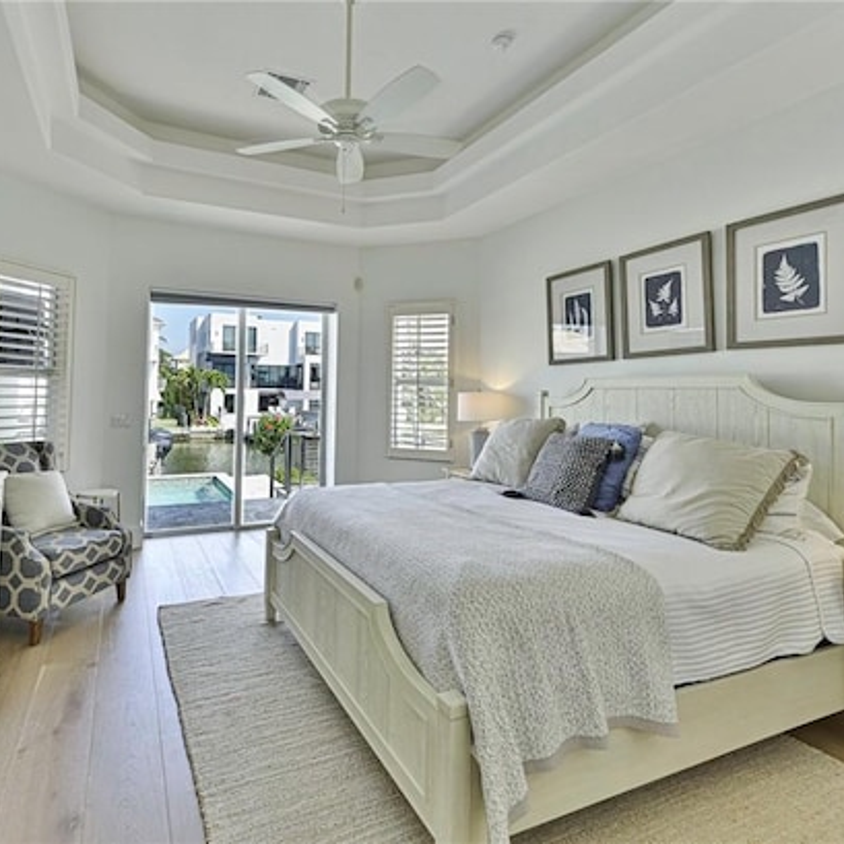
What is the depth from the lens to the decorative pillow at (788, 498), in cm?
231.6
